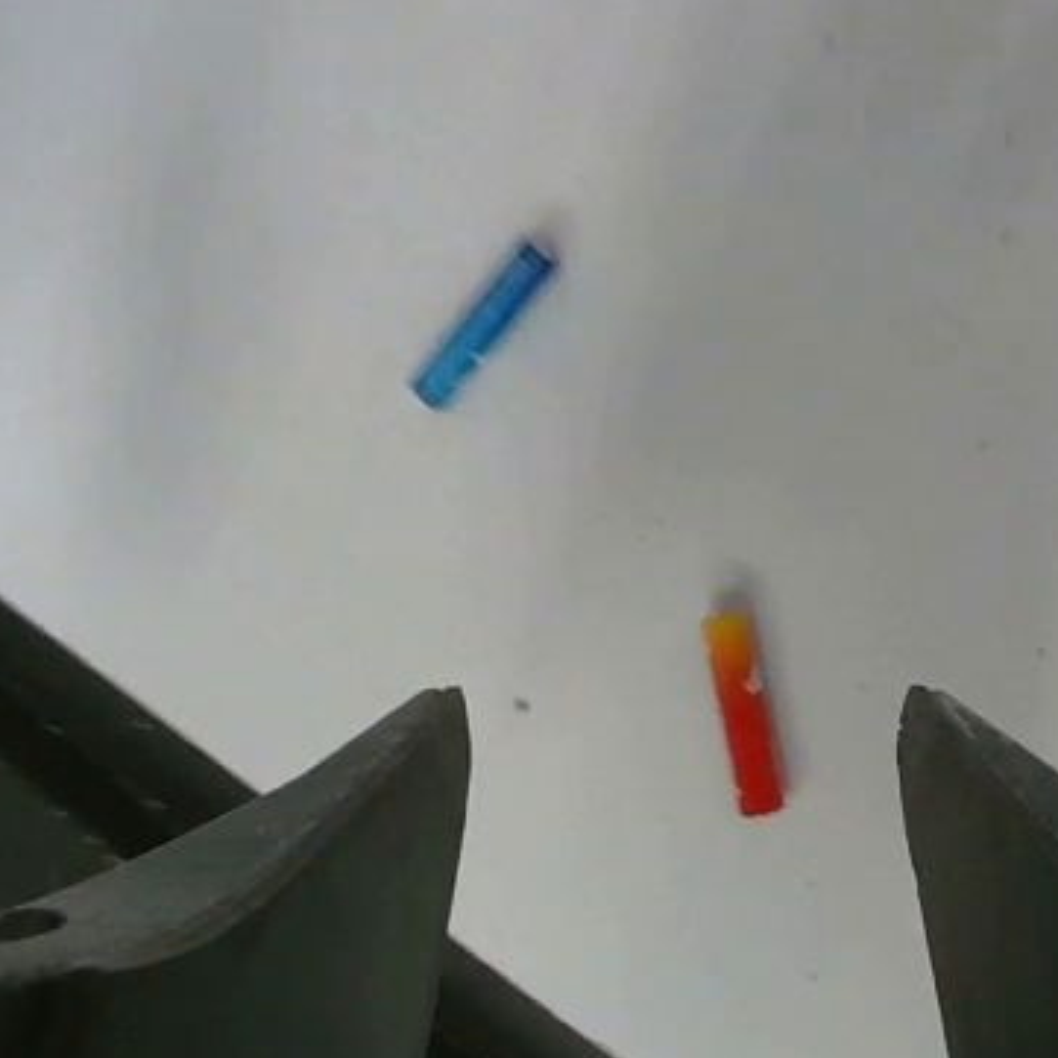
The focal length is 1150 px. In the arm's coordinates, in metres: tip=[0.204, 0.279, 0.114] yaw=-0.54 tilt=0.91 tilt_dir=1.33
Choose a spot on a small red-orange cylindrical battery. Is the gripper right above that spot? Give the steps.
Small red-orange cylindrical battery: pixel (745, 710)
Where the gripper would land: (854, 648)
Error right in the picture ≈ -0.022 m
Error up in the picture ≈ -0.013 m
Picture right, in the arm's axes = (cos(yaw), sin(yaw)) = (cos(-0.54), sin(-0.54)) = (0.858, -0.514)
Picture up, in the arm's axes = (-sin(yaw), cos(yaw)) = (0.514, 0.858)
Move = error right × picture right + error up × picture up = -0.022 × (0.858, -0.514) + (-0.013) × (0.514, 0.858) = (-0.026, 0.000) m
Goal = tip + move = (0.204, 0.279) + (-0.026, 0.000) = (0.178, 0.279) m
Distance to move = √((-0.026)² + 0.000²) = 0.026 m
Lined up (within 0.02 m)? 0.026 ≥ 0.02, so no
